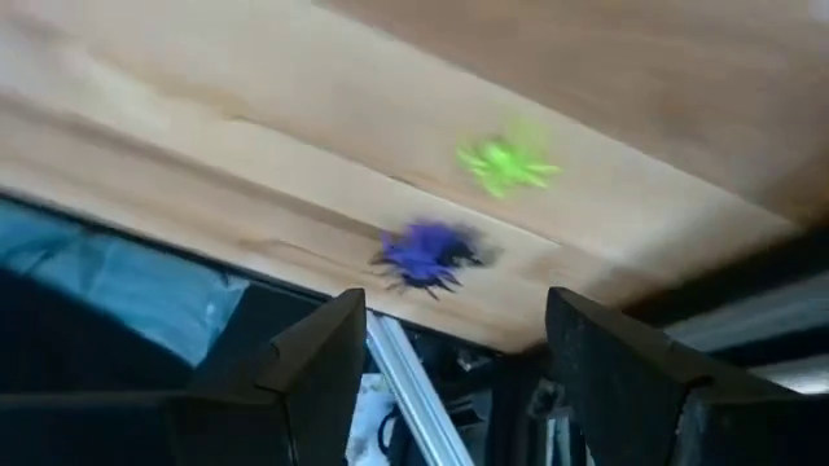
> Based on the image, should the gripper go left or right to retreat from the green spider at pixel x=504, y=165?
Left.
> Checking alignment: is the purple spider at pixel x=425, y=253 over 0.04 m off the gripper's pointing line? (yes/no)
No.
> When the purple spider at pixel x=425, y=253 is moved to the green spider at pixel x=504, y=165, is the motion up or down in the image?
Up.
